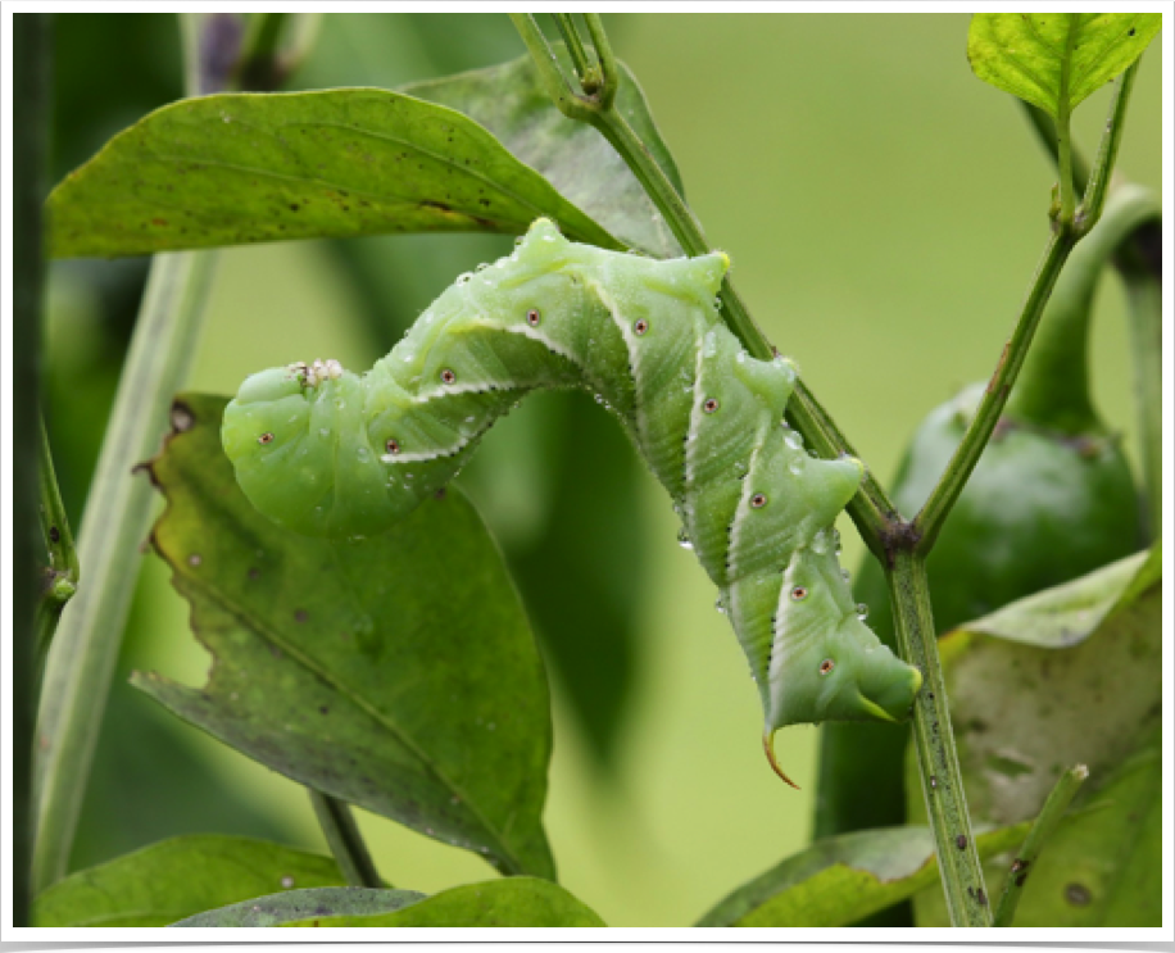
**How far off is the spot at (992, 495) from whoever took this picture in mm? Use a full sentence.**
The distance from the camera to the spot at (992, 495) comes out to 188 mm.

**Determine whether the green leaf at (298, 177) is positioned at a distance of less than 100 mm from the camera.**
no

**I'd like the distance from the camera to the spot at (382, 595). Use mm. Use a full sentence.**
The range from the camera to the spot at (382, 595) is 169 mm.

